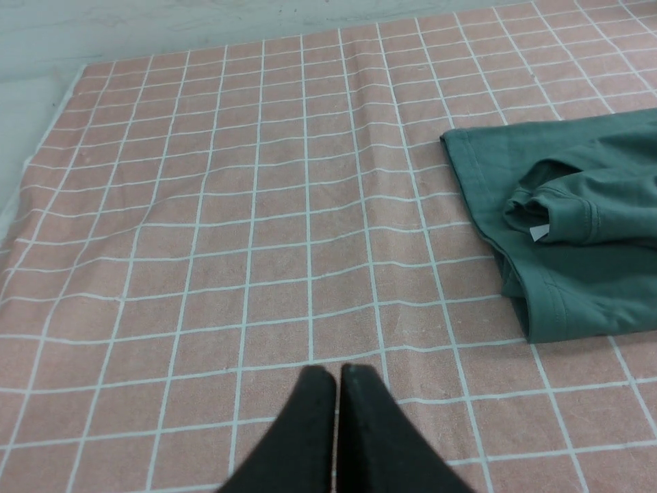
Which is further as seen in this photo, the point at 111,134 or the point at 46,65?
the point at 46,65

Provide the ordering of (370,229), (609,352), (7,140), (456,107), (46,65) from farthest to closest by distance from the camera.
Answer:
(46,65), (7,140), (456,107), (370,229), (609,352)

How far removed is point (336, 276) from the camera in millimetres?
460

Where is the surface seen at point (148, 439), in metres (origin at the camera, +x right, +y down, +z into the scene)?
(-0.109, 0.117, 0.374)

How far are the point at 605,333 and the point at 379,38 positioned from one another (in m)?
0.500

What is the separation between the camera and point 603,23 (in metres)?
0.715

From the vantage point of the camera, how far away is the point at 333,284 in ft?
1.485

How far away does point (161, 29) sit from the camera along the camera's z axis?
0.793 meters

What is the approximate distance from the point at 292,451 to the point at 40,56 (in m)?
0.866

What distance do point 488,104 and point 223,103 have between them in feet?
0.931

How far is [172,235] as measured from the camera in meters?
0.515

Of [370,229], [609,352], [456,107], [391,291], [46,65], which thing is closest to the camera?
[609,352]

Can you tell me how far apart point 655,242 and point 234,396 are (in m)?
0.285

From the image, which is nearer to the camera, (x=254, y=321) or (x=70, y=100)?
(x=254, y=321)

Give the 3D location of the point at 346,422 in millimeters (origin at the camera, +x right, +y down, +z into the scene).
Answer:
(3, 28, 100)

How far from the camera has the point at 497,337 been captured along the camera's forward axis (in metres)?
0.399

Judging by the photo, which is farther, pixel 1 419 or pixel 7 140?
pixel 7 140

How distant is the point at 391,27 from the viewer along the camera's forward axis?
0.780m

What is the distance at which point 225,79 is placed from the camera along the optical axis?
729 millimetres

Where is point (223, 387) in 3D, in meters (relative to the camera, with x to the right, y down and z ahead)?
(-0.068, 0.091, 0.396)

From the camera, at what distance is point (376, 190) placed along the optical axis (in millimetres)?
524

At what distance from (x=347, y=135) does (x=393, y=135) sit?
1.80 inches

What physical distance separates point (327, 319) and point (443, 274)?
92 mm
